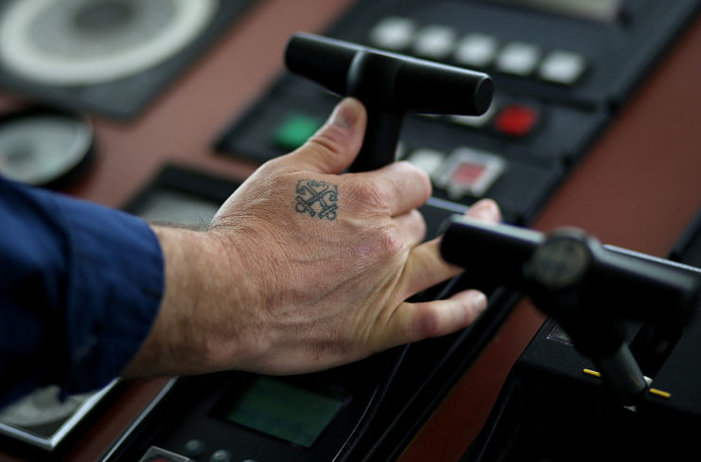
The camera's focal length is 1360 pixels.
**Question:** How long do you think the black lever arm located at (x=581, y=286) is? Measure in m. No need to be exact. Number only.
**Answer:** 0.11

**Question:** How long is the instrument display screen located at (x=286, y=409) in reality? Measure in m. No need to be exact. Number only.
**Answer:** 0.06

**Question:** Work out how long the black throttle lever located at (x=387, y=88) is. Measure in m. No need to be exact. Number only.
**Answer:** 0.11

